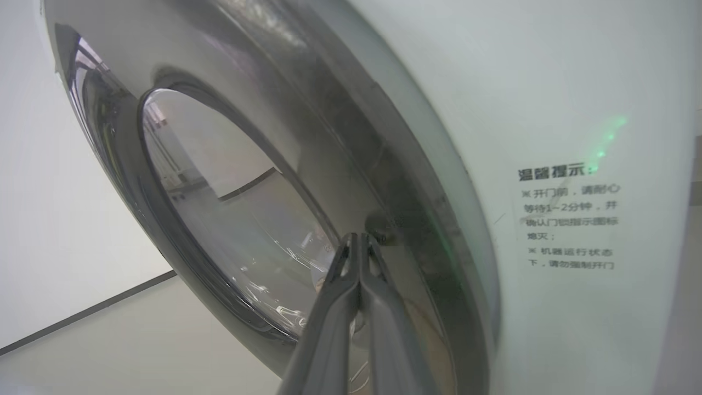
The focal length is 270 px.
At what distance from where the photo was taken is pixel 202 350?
796 millimetres

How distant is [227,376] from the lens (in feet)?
2.288

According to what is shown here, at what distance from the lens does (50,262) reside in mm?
1033
